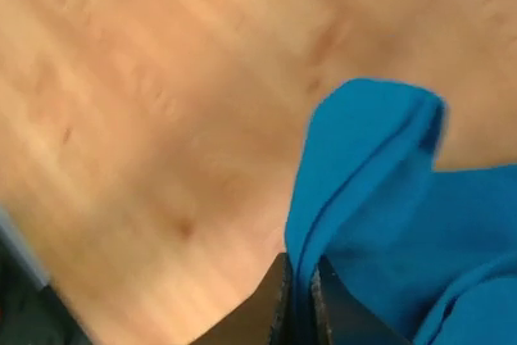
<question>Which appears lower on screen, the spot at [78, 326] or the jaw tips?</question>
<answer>the spot at [78, 326]</answer>
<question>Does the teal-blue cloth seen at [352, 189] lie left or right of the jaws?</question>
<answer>right</answer>
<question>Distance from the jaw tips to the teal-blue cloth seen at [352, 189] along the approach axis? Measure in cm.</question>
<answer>1.3</answer>
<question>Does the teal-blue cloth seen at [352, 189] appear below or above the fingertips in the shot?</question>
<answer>above</answer>
